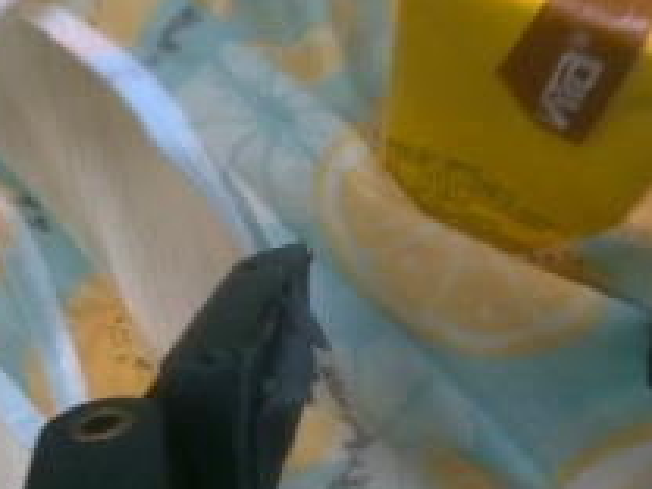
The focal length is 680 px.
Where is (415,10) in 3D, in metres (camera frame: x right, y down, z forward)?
(0.012, -0.030, 0.087)

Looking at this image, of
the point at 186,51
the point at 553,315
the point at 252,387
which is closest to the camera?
the point at 252,387

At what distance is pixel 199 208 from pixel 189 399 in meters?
0.12

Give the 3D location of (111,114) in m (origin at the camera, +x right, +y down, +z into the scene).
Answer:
(-0.058, -0.036, 0.197)

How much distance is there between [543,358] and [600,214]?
0.094ft

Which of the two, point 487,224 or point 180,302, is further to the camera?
point 180,302

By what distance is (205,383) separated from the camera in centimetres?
7.0

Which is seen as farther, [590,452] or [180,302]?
[180,302]

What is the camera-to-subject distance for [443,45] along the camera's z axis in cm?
9.0

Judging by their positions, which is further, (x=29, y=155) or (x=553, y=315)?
(x=29, y=155)

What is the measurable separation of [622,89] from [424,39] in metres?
0.03

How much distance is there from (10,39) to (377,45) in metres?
0.11

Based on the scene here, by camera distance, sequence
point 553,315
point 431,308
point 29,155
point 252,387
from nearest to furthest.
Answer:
1. point 252,387
2. point 553,315
3. point 431,308
4. point 29,155

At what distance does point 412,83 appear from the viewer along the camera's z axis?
10.0 centimetres

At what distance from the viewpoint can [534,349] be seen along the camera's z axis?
4.36 inches

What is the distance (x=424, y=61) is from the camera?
0.310ft

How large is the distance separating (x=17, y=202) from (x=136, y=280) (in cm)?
3.5

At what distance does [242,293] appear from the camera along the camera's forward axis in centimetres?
8.7

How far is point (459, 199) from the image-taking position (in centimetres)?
11.1

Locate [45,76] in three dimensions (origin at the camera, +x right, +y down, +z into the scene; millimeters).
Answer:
(-77, -47, 201)

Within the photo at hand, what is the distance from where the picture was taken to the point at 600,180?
0.326ft

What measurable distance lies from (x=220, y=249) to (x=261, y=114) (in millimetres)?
42

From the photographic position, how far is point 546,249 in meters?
0.11
